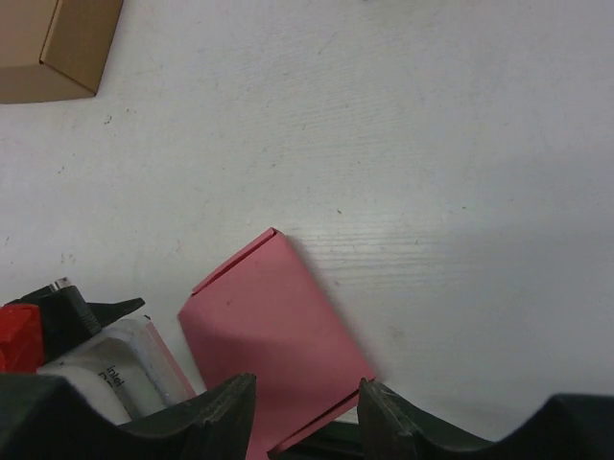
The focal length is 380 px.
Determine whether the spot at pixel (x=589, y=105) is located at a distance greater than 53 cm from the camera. No.
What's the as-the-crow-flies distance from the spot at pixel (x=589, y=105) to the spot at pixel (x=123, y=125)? Roughly 39.6 cm.
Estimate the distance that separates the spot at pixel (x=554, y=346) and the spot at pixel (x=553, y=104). Roughly 15.1 cm.
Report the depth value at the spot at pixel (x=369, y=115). Roughly 28.7 cm.
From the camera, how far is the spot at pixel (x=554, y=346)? Roughly 21.5 cm.
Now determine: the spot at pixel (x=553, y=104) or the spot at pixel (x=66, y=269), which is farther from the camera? The spot at pixel (x=66, y=269).
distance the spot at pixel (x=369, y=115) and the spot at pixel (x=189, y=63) Roughly 19.7 cm.
